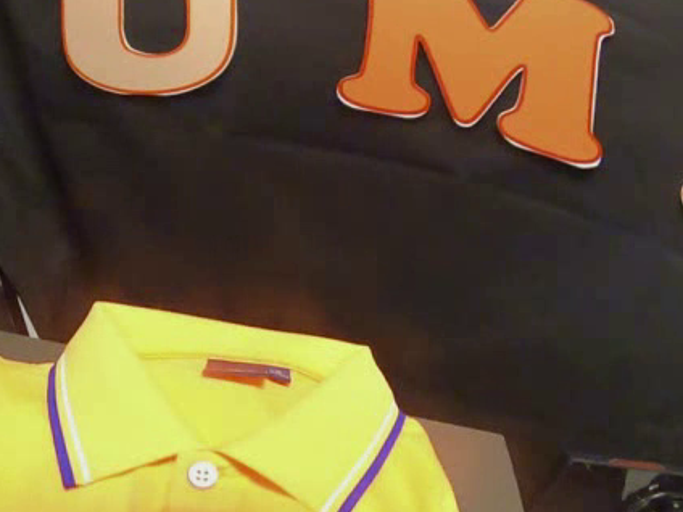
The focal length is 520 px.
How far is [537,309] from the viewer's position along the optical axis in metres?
0.795

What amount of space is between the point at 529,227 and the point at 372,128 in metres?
0.275

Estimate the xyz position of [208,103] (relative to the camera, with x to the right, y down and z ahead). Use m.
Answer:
(-0.174, -0.267, 0.732)

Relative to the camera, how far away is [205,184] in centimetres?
78.3

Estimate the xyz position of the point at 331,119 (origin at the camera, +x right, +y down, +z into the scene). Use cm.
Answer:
(-0.1, -22.5, 72.8)

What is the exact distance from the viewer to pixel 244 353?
0.913 ft

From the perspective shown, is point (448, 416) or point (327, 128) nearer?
point (327, 128)

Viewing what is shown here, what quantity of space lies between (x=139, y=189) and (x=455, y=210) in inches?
19.29

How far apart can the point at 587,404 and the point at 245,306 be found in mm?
653

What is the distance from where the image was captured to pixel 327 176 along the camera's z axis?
29.97 inches

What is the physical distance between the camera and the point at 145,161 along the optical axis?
0.775 metres

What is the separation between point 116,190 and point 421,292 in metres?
0.520

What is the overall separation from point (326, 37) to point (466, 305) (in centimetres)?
49.3

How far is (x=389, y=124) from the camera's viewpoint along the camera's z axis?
72.3 cm

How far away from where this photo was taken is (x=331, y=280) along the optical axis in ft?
2.702

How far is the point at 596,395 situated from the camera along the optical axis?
0.828m

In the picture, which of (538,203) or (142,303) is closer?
(538,203)

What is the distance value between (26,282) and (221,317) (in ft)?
1.250

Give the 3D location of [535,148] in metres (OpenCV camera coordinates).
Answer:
(0.297, -0.194, 0.710)

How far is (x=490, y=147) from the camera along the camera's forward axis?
719 mm
